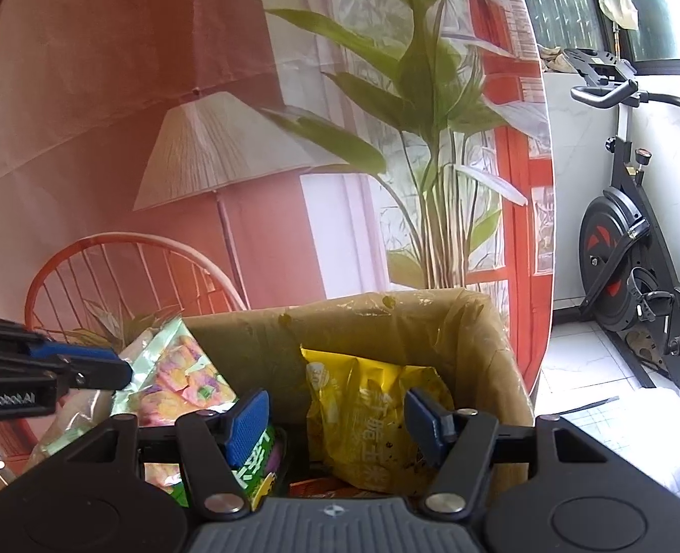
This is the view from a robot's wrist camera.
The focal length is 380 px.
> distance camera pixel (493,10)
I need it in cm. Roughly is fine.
41 cm
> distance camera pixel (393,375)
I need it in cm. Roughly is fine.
26 cm
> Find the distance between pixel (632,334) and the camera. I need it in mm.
1034 mm
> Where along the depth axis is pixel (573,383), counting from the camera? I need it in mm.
1048 mm
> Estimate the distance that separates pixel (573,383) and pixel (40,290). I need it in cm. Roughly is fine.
142 cm
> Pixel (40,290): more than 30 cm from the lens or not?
Yep
